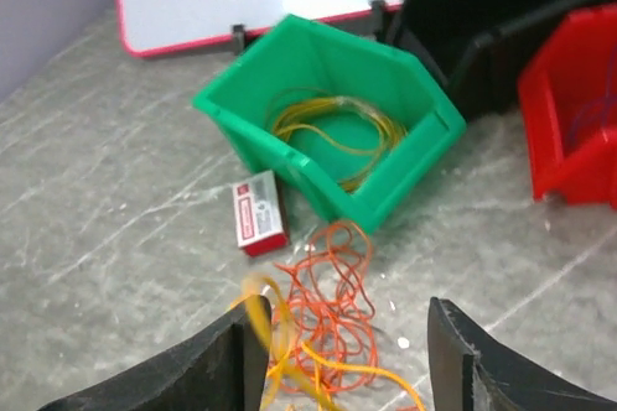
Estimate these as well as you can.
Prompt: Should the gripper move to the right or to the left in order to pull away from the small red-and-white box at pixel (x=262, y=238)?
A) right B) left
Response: A

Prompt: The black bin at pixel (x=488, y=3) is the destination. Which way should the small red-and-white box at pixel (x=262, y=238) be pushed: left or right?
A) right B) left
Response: A

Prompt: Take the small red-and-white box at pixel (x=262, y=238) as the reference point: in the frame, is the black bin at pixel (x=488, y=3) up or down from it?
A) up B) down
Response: A

